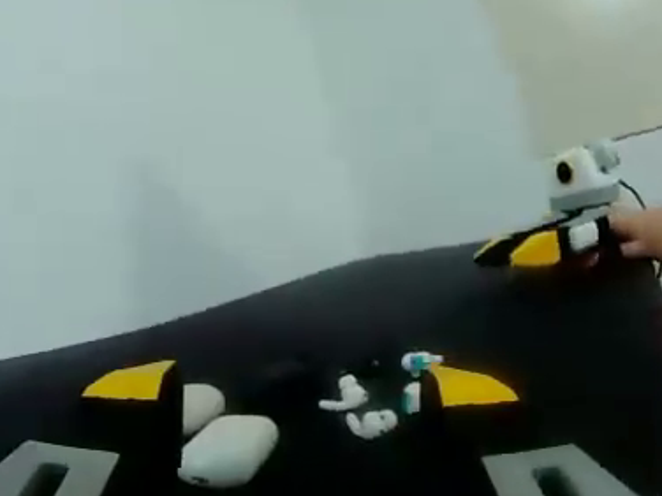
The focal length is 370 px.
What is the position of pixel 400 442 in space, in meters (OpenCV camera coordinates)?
(0.036, 0.099, 0.169)

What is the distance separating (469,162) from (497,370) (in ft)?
2.107

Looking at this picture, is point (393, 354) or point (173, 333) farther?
point (173, 333)

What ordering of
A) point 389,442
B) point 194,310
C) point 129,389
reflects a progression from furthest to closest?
point 194,310 → point 389,442 → point 129,389

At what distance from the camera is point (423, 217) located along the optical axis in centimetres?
85.6

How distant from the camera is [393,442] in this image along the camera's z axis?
0.555 ft

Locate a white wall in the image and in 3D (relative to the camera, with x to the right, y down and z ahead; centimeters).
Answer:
(80, 81), at (-44.0, -28.0, 49.7)

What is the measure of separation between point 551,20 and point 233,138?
2.386 ft

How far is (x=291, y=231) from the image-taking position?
838 millimetres

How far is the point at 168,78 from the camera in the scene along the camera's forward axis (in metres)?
0.625

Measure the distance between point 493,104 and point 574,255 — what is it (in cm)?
53.5

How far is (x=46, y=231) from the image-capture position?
18.34 inches

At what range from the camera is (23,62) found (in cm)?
41.2

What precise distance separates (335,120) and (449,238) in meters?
0.421

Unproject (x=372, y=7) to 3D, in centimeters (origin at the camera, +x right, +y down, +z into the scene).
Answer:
(11.6, -59.8, 79.6)

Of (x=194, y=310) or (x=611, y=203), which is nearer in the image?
(x=611, y=203)

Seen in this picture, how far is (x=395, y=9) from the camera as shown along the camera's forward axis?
0.764 metres

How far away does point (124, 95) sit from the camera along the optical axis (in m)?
0.561
